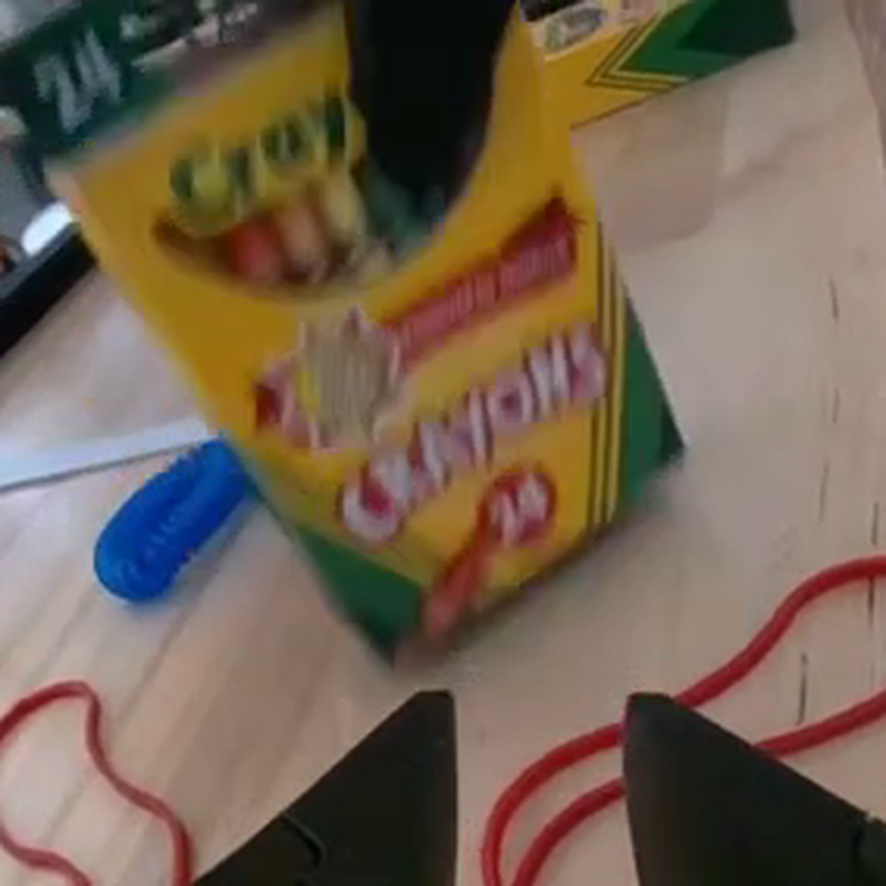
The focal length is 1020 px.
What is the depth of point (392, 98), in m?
0.146
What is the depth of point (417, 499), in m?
0.175
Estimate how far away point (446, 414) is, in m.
0.171
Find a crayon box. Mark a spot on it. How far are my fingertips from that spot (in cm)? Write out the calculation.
Where the fingertips would meet: pixel (546, 747), depth ≈ 11.0 cm
Crayon box: pixel (414, 355), depth ≈ 16.6 cm
Ahead = object depth - fingertip depth = 16.6 - 11.0 = 5.6 cm
Right of the fingertips ≈ -1.6 cm
Down from the fingertips ≈ -5.4 cm
Total distance = √(ahead² + right² + down²) = √(5.6² + (-1.6)² + (-5.4)²) = 7.9 cm
